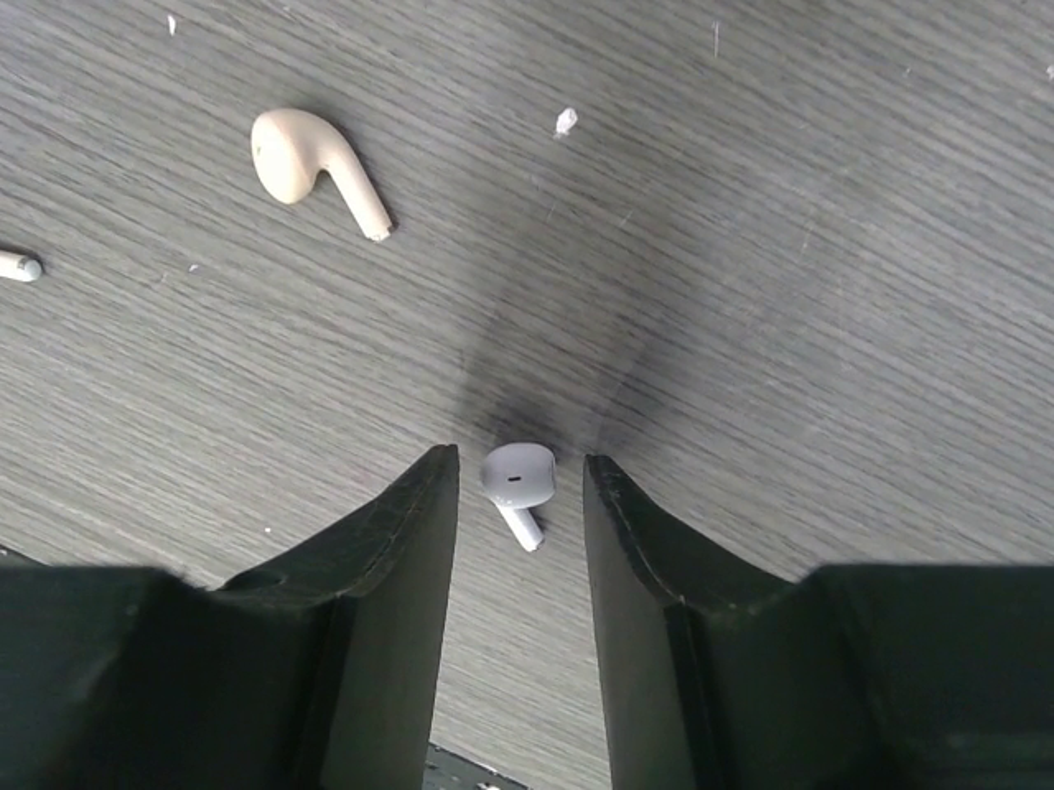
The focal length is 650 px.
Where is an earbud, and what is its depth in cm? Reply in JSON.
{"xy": [517, 476], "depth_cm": 14.7}
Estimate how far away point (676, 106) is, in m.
0.118
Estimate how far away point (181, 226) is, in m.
0.144
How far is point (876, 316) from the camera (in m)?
0.129
